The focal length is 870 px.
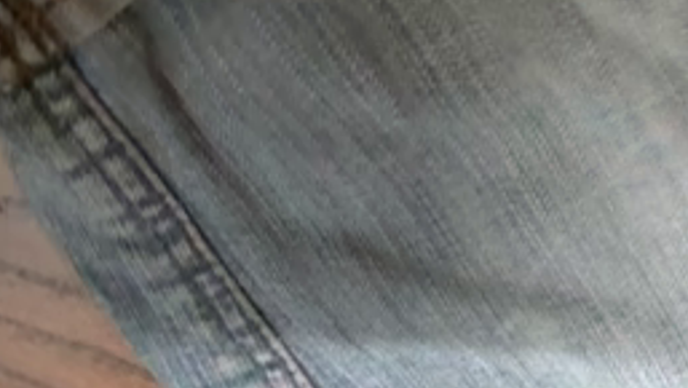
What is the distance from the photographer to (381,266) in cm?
14.3

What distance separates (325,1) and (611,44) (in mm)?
39

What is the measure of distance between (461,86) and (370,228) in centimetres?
2.8

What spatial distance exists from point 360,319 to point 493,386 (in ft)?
0.092

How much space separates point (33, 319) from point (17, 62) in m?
0.050

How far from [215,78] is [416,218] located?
0.038 meters

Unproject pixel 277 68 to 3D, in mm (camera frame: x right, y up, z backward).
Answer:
(-10, 18, -123)

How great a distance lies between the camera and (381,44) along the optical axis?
121mm

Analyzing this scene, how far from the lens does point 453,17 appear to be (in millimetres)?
119

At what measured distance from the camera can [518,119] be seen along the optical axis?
128 millimetres

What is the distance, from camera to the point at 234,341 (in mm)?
152

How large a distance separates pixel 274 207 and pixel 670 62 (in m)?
0.060

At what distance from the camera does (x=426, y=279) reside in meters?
0.144

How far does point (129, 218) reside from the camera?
0.137m

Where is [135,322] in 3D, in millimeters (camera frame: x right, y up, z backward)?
(-37, -22, -150)

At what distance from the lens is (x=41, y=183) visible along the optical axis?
0.133m

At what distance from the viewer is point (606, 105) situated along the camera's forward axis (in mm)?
127

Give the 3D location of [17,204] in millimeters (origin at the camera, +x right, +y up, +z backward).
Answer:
(-53, -2, -135)
